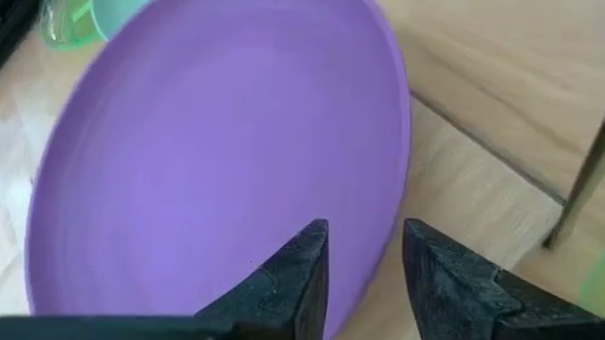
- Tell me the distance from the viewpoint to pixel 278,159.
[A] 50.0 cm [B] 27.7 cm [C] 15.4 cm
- C
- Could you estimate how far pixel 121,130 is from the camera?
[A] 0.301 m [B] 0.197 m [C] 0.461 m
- B
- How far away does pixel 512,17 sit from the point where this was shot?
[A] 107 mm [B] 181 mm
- B
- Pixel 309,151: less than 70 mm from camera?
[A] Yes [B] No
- B
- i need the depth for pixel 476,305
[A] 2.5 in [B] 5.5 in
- A
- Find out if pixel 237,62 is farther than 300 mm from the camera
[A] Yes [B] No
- B
